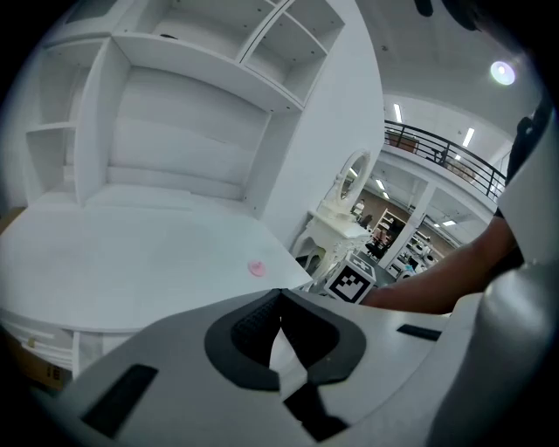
Prompt: Estimate, in the real 3D scene, the distance from the point at (244, 118) to the point at (363, 230).
Response: 174.9cm

Prompt: The point at (347, 192) — depth?
Response: 164.9cm

Prompt: What is the distance between the camera and the point at (351, 278)?
Response: 19.5cm

Prompt: I'm trying to tell which is farther from the camera, the point at (363, 230) or the point at (244, 118).
Response: The point at (363, 230)

